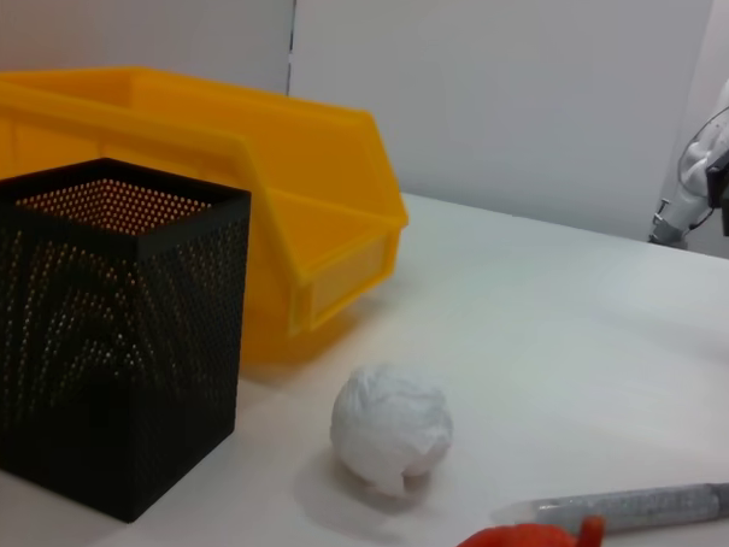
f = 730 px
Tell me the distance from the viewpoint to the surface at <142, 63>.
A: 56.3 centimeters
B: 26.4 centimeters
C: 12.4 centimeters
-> A: 56.3 centimeters
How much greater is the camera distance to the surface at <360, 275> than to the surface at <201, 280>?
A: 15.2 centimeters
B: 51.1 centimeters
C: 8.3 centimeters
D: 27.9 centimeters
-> A: 15.2 centimeters
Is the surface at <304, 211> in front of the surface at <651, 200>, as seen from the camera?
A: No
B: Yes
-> B: Yes
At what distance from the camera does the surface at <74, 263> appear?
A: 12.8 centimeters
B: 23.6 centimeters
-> B: 23.6 centimeters
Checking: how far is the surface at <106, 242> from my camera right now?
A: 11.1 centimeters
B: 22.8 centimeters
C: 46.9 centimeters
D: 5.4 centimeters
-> B: 22.8 centimeters
